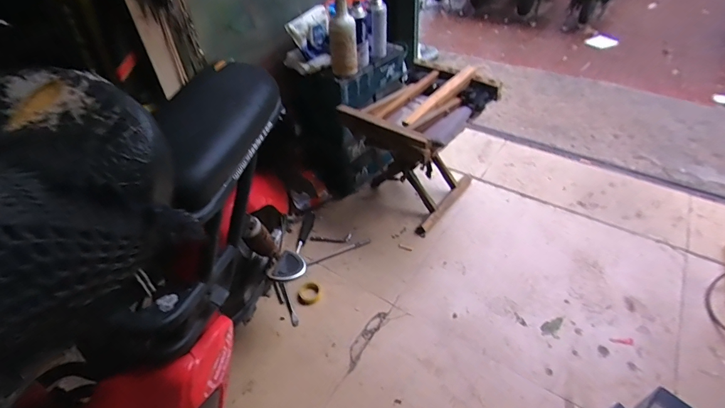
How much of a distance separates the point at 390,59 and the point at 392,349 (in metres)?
0.834

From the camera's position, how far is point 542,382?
827 millimetres

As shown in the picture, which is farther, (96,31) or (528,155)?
(528,155)

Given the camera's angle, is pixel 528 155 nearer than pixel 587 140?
Yes

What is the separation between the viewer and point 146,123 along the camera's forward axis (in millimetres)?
332

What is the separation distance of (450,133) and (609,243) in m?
0.580

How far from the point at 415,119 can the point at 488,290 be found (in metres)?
0.502

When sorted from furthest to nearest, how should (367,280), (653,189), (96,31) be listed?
(653,189)
(367,280)
(96,31)

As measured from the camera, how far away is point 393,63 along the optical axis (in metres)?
1.185

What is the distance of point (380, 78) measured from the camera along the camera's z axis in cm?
117.0

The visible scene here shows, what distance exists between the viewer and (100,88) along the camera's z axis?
34.0cm

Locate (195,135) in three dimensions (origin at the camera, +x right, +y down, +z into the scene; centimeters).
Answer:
(-24.7, -10.1, 56.1)

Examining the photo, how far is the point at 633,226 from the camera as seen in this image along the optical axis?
1197 millimetres

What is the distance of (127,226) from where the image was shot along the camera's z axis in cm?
30.1

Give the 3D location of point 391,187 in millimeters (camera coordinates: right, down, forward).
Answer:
(94, -53, 1256)

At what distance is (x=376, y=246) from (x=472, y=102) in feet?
1.619

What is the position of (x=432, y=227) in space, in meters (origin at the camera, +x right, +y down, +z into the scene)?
(0.210, 0.071, 1.141)

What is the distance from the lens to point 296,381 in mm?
829

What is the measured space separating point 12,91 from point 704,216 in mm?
1656

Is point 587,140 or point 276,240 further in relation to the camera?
point 587,140

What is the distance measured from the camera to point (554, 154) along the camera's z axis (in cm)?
144.6

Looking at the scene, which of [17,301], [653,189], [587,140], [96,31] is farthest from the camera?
[587,140]

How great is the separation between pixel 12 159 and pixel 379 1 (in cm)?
99.1
